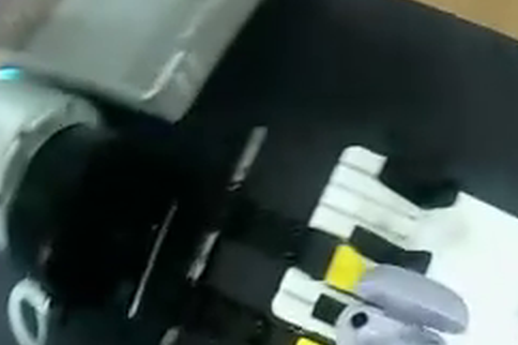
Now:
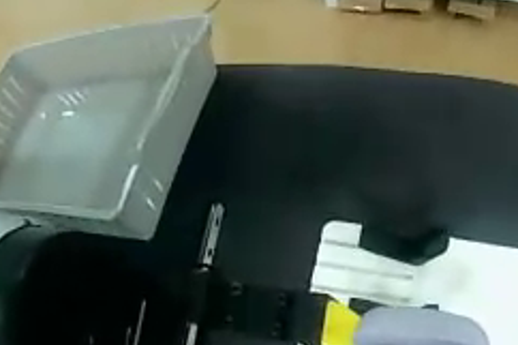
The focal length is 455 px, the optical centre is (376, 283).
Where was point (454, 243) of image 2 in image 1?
[463, 198]
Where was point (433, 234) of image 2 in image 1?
[446, 185]
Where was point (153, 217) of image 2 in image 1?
[185, 103]
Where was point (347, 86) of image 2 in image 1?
[404, 19]
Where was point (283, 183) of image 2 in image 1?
[319, 97]
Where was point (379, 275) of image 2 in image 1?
[387, 209]
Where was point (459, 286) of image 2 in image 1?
[457, 238]
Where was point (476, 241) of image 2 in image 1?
[484, 202]
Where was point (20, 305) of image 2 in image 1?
[68, 206]
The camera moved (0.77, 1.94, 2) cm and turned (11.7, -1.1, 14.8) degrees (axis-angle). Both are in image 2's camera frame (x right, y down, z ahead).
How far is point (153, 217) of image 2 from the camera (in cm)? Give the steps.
Same point in image 1: (185, 103)
Lens distortion: too large to triangulate
Depth by eye ≈ 38.2 cm
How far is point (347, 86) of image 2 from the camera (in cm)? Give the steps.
Same point in image 1: (404, 19)
Lens distortion: too large to triangulate
Depth by eye ≈ 43.6 cm
